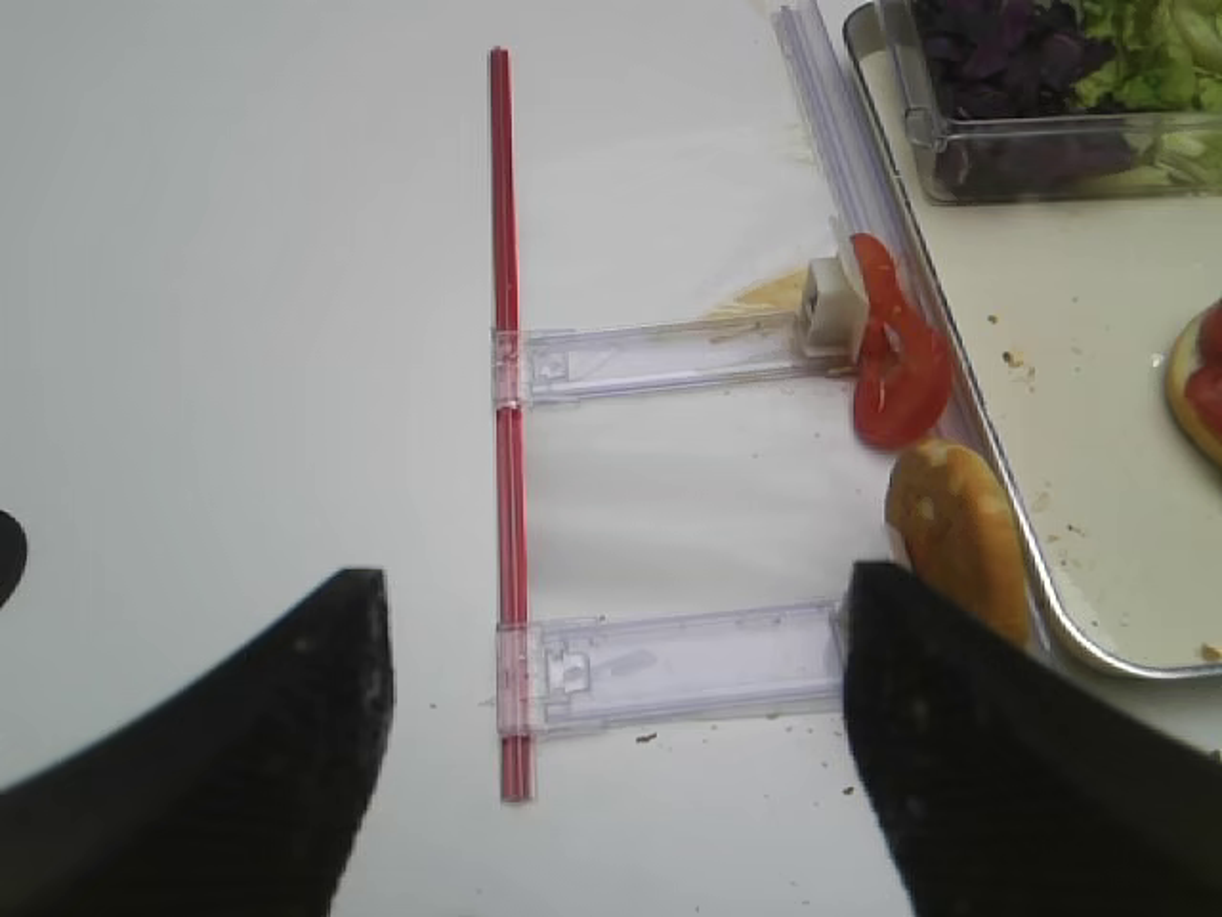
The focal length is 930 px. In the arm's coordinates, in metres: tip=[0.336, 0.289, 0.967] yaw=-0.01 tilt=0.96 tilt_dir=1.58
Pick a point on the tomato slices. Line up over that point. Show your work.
Tomato slices: pixel (896, 362)
Where the gripper would land: (626, 876)
Offset right in the picture ≈ 0.111 m
Offset up in the picture ≈ 0.181 m
Picture right, in the arm's axes = (cos(yaw), sin(yaw)) = (cos(-0.01), sin(-0.01)) = (1.000, -0.010)
Picture up, in the arm's axes = (-sin(yaw), cos(yaw)) = (0.010, 1.000)
Move = offset right · picture right + offset up · picture up = 0.111 · (1.000, -0.010) + 0.181 · (0.010, 1.000) = (0.113, 0.180) m
New position = tip + move = (0.336, 0.289) + (0.113, 0.180) = (0.449, 0.469) m
Length of the move = √(0.113² + 0.180²) = 0.213 m
Lined up before the move (within 0.02 m)? 0.213 ≥ 0.02, so no
